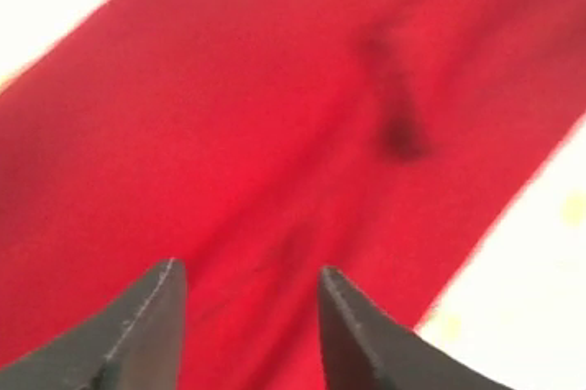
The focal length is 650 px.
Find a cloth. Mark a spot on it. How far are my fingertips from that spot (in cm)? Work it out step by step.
Where the fingertips would meet: at (245, 277), depth ≈ 14.9 cm
Cloth: at (347, 61), depth ≈ 29.8 cm
Ahead = object depth - fingertip depth = 29.8 - 14.9 = 14.9 cm
Right of the fingertips ≈ 4.6 cm
Down from the fingertips ≈ -8.2 cm
Straight-line distance = sqrt(ahead^2 + right^2 + down^2) = sqrt(14.9^2 + 4.6^2 + (-8.2)^2) = 17.6 cm
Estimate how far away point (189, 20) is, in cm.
26.9
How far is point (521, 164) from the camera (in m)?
0.34
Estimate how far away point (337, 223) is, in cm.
30.8
